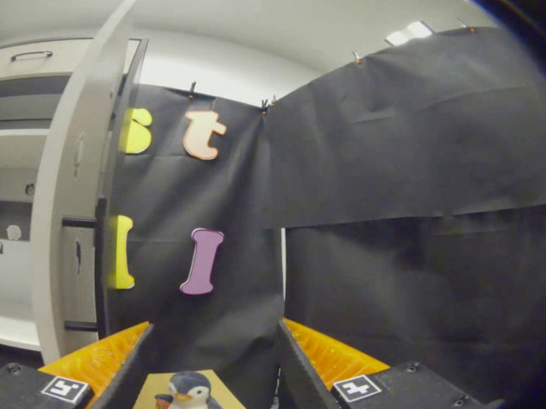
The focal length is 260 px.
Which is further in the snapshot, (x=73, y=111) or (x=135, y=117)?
(x=135, y=117)

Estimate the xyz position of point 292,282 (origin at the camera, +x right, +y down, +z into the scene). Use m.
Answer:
(0.093, 0.370, 1.030)

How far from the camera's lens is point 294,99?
1.187 m

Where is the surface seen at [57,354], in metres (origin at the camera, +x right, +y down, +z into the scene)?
(-0.148, 0.123, 0.100)

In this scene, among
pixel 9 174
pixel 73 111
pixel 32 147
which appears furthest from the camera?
pixel 9 174

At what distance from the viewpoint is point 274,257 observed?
1169 mm

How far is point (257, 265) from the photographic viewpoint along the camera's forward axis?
113.5 centimetres

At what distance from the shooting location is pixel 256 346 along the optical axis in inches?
40.95

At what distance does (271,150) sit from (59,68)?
102.5 cm

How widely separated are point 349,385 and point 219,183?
1.093 m

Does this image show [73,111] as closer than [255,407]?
Yes

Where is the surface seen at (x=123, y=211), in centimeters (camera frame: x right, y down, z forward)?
(-56.5, 2.3, 84.3)

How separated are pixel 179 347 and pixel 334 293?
732 millimetres

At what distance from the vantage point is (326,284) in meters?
0.873

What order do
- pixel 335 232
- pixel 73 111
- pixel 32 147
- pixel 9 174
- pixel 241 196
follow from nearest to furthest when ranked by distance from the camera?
pixel 73 111 < pixel 32 147 < pixel 9 174 < pixel 335 232 < pixel 241 196

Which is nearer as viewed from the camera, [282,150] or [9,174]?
[9,174]

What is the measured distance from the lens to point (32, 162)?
41.9cm

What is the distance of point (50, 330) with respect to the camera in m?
0.103

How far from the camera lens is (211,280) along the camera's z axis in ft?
3.387

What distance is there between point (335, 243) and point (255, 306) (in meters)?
0.523

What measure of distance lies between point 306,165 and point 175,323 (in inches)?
37.36

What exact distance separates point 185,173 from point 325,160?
1.901 feet

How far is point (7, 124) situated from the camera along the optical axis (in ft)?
1.320
